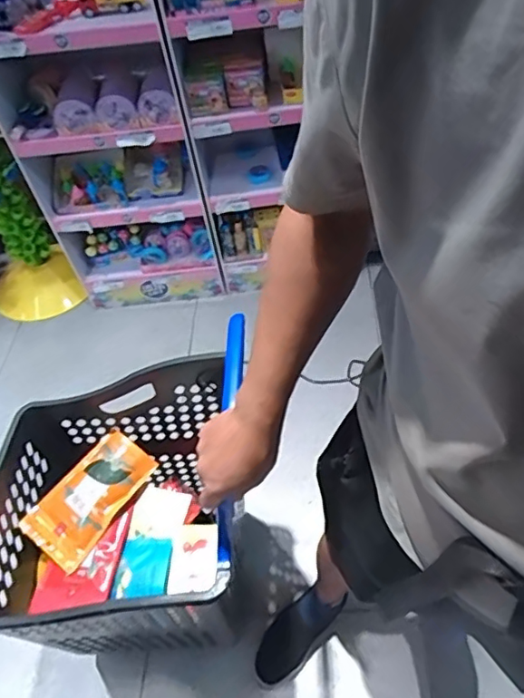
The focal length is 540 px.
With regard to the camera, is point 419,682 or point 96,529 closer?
point 96,529

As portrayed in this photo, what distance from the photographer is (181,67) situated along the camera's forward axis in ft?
4.028

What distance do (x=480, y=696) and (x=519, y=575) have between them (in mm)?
1025

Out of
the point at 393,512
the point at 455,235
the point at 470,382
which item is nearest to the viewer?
the point at 455,235

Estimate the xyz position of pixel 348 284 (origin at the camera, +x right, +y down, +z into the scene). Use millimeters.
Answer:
(85, -64, 517)

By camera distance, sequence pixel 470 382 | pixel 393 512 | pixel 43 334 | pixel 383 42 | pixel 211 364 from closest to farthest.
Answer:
pixel 383 42
pixel 470 382
pixel 393 512
pixel 211 364
pixel 43 334

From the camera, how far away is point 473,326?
266 millimetres

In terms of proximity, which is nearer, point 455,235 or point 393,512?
point 455,235

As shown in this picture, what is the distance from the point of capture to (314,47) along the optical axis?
0.927 ft

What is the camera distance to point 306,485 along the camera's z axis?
4.605 feet

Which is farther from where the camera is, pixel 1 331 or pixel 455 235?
pixel 1 331

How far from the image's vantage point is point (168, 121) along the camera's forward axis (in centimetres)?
133.9

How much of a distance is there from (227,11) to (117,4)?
0.264 meters

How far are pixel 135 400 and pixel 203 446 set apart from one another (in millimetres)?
485

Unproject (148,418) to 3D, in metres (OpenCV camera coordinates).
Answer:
(-0.219, 0.130, 1.111)

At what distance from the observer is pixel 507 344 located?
25.6 cm

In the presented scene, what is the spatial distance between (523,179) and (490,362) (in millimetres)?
96

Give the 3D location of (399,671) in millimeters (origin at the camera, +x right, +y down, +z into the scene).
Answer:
(289, 657, 1198)

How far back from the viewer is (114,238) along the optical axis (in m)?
1.736

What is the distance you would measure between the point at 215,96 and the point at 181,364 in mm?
750

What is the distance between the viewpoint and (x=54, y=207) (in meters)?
1.571

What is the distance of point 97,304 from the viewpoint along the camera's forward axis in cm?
181.5

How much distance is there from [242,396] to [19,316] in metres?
1.565
